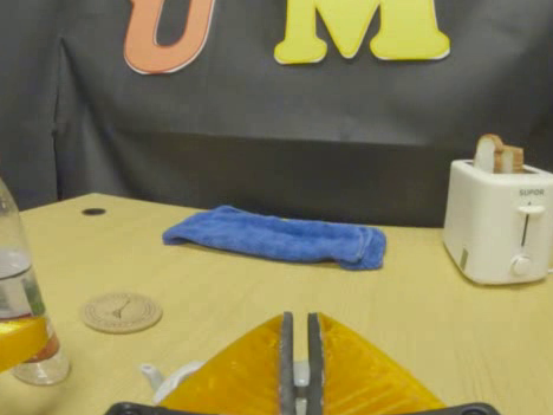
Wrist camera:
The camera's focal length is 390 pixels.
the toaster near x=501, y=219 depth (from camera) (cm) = 41
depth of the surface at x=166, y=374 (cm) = 30
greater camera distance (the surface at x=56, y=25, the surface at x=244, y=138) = surface at x=56, y=25
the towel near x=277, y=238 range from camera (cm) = 61
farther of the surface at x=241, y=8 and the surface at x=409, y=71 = surface at x=241, y=8
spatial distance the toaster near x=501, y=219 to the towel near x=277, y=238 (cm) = 35
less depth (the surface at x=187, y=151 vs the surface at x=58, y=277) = surface at x=58, y=277
